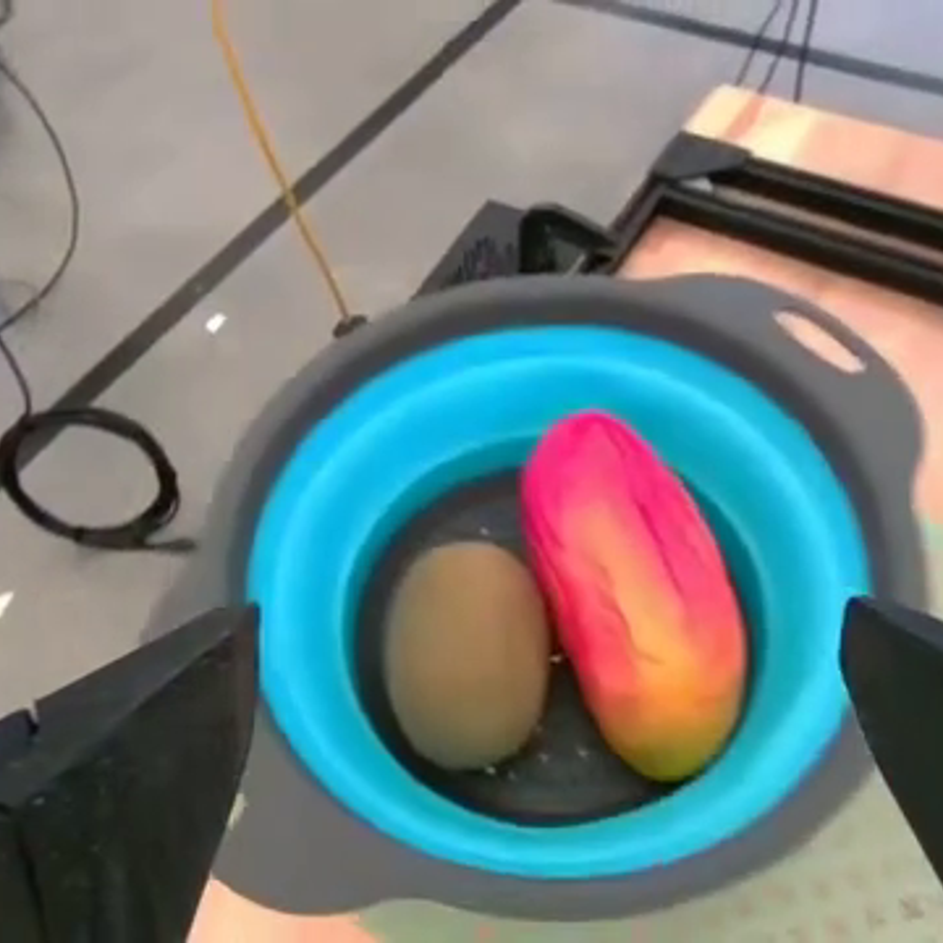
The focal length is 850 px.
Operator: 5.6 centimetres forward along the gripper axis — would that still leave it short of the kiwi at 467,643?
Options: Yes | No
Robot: Yes
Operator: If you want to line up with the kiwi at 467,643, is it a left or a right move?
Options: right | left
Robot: left
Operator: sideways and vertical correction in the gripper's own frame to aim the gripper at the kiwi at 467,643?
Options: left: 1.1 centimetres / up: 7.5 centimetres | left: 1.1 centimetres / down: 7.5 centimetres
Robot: left: 1.1 centimetres / down: 7.5 centimetres
